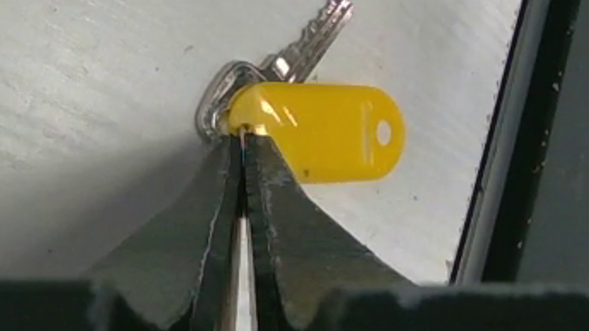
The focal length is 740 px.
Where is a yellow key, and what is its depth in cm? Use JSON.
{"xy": [333, 127], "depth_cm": 16.3}
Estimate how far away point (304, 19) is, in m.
0.174
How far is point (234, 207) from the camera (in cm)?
11.0
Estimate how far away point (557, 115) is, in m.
0.249
